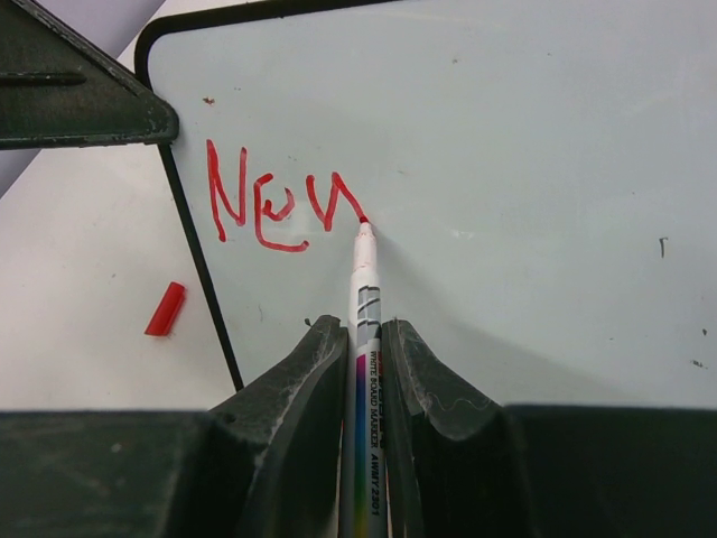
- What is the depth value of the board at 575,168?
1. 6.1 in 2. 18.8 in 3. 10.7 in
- 1
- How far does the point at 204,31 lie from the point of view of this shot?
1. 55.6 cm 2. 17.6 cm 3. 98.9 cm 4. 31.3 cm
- 2
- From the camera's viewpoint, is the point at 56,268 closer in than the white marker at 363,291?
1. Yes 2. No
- 2
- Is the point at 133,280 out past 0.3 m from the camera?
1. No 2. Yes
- 2
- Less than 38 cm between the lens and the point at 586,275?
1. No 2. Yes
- 2
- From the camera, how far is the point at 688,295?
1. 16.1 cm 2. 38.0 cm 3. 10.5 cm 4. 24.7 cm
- 1
